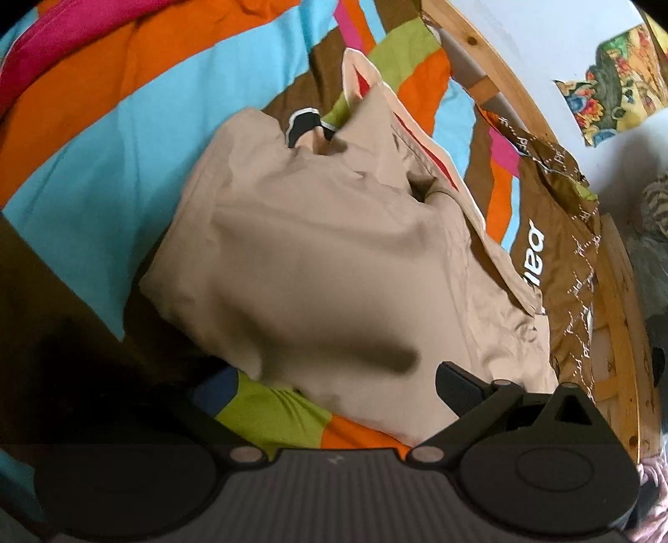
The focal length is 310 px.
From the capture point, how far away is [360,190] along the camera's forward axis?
0.159m

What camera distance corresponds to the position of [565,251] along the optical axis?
554 millimetres

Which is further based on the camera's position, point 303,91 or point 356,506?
point 303,91

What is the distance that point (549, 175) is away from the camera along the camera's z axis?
56.8 cm

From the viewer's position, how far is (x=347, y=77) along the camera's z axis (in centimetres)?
28.1

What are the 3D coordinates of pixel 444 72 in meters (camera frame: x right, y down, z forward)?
(0.195, -0.397, 0.438)

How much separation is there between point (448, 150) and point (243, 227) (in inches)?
16.76

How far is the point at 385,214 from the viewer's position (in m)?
0.163

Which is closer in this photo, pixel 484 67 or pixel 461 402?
pixel 461 402

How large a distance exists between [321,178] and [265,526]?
14.7 centimetres

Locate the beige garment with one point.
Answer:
(334, 259)

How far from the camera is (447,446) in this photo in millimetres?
62

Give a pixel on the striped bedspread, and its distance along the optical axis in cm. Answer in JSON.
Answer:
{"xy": [125, 138], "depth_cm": 9.4}

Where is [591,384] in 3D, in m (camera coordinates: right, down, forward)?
(0.553, 0.204, 0.483)

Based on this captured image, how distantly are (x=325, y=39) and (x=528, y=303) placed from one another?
1.329 ft

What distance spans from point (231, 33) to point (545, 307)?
63.5cm

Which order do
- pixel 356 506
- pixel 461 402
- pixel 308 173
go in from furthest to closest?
pixel 308 173, pixel 461 402, pixel 356 506

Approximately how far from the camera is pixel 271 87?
0.644 feet

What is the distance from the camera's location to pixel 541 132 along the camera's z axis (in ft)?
1.778
